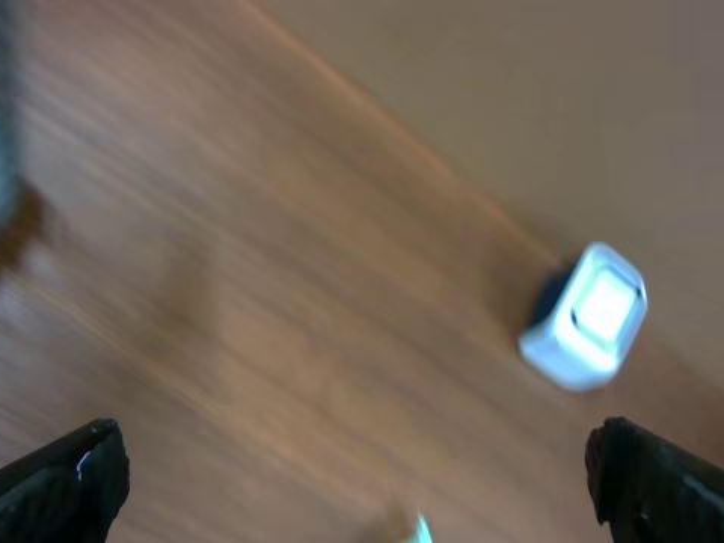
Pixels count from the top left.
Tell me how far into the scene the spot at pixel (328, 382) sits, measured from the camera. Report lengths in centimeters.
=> 42.6
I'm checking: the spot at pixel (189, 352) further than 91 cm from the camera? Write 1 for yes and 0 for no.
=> 0
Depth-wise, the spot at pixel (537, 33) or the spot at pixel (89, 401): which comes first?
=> spot at pixel (89, 401)
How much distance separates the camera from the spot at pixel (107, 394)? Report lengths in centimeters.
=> 35.2
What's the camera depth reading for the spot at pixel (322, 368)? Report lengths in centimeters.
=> 42.8
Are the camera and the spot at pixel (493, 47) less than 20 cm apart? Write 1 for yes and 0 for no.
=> 0
